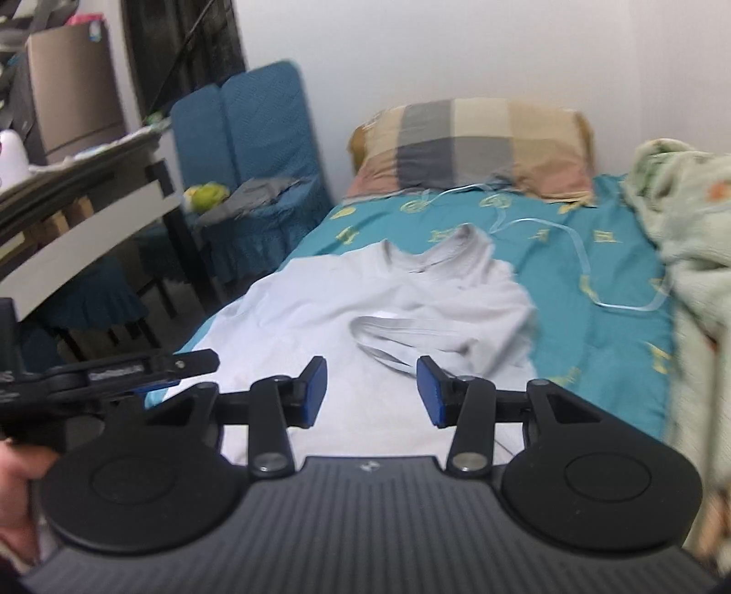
closer to viewer the surface at (363, 286) vs the surface at (503, 199): The surface at (363, 286).
d(the surface at (194, 300), the surface at (423, 191)): 119.7 cm.
proximity winner the surface at (194, 300) vs the surface at (93, 283): The surface at (93, 283).
